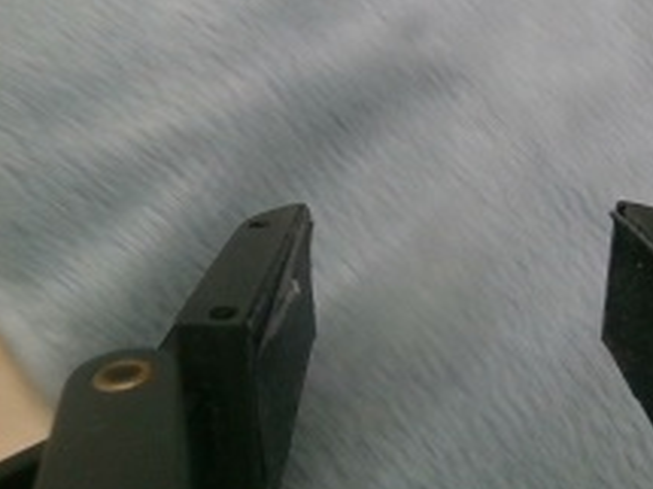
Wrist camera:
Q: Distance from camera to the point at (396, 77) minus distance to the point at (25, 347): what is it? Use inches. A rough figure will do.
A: 2 inches behind.
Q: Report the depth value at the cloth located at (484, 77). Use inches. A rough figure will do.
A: Depth: 7 inches.
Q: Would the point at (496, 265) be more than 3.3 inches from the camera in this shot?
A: yep
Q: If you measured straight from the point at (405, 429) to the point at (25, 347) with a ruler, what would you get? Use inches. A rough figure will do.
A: 3 inches or so.
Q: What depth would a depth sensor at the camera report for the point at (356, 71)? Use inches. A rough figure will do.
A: The point at (356, 71) sits about 7 inches away.
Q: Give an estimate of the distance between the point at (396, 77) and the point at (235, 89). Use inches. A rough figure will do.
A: Around 2 inches.
